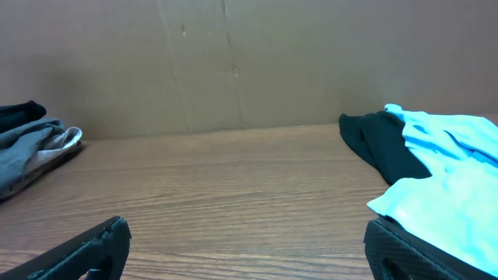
> Align with the black cloth at (370,131): left or right?
right
> Left or right: where is the light-blue garment at (441,205) relative to the jaws?
right
> remaining end effector advance to the light-blue garment at (441,205), in m?
0.169 m
> what is distance of the black cloth at (370,131) to the camera
(Unit: m)
0.473 m
